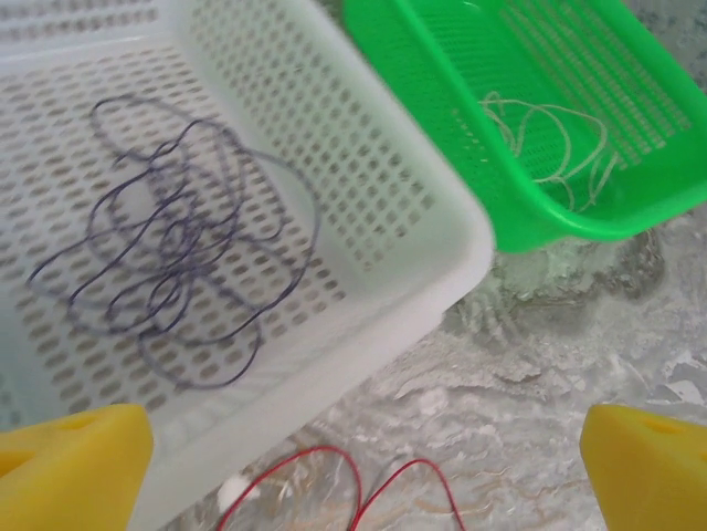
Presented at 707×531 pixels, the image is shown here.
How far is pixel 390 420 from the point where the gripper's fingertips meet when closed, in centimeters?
19.3

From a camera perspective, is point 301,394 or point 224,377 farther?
point 224,377

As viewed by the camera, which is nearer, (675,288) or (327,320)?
(327,320)

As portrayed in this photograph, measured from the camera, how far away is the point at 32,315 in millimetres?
235

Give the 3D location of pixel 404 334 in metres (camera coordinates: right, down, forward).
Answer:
(0.020, 0.029, 0.187)

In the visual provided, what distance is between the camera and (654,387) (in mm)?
349

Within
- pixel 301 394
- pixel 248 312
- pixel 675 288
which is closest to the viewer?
pixel 301 394

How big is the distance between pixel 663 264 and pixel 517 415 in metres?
0.244

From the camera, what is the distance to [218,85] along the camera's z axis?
34.1cm

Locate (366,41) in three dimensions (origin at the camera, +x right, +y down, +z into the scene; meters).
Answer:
(0.007, -0.207, 0.398)

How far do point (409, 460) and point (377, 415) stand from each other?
0.033 m

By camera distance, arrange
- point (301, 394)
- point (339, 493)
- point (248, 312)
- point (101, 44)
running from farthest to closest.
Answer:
point (101, 44), point (248, 312), point (339, 493), point (301, 394)

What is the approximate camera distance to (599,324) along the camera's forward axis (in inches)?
14.22

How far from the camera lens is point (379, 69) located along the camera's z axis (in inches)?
15.55

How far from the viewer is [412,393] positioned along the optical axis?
28.7 centimetres

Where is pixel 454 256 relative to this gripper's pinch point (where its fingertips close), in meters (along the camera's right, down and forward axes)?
(0.048, -0.040, 0.131)

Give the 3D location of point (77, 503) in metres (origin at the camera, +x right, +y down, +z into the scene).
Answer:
(-0.047, 0.040, 0.072)

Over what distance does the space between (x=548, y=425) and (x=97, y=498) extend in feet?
0.988

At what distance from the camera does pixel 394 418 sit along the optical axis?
0.906ft

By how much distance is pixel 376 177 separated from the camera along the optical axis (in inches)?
10.37

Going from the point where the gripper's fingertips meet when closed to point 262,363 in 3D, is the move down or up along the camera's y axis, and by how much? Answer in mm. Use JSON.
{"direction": "down", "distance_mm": 23}

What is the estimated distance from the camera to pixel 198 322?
0.260 m

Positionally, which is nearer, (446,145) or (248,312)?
(248,312)

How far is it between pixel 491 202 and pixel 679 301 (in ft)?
0.773

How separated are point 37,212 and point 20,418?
0.403 feet

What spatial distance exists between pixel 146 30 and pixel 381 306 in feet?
0.972

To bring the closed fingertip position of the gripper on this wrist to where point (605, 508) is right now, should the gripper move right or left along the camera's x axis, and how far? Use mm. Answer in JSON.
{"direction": "right", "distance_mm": 48}
